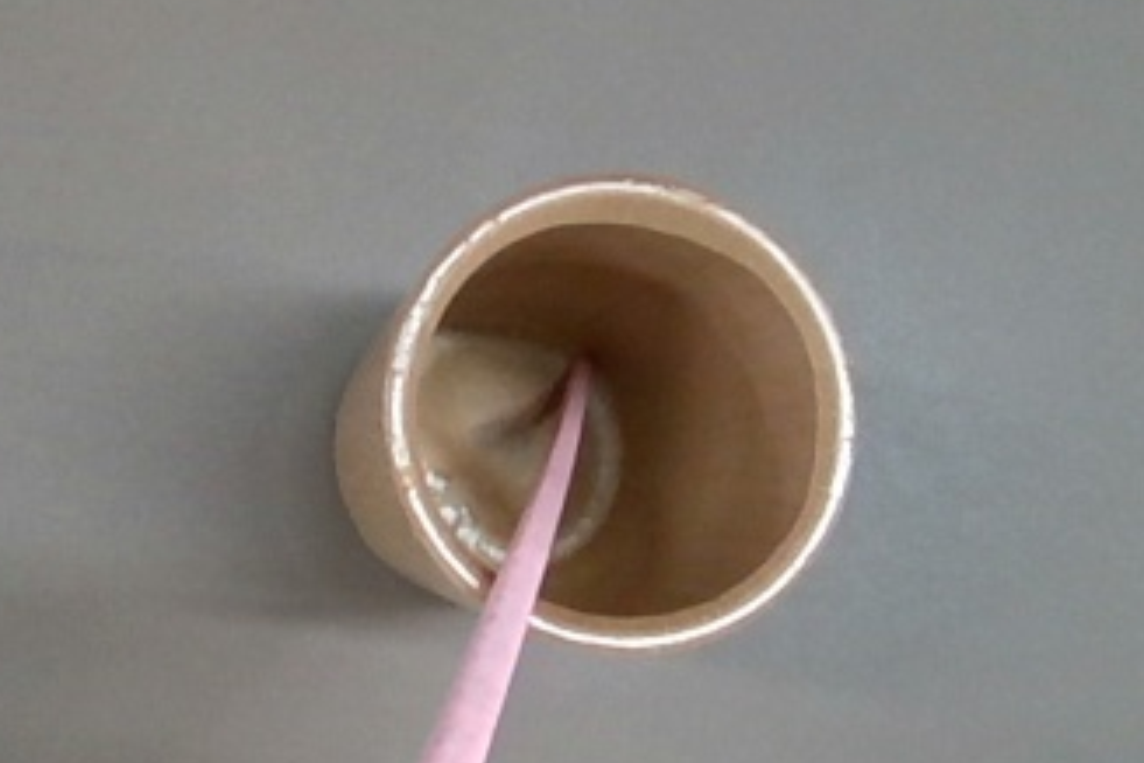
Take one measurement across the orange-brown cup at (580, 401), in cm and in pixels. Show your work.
True size ≈ 7.7 cm
Edge pixels: (413, 290), (809, 554)
Size in the image = √((809 - 413)² + (554 - 290)²) = 476 px
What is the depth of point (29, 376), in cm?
33.2
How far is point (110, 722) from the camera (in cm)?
33.2
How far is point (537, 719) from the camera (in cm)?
34.1
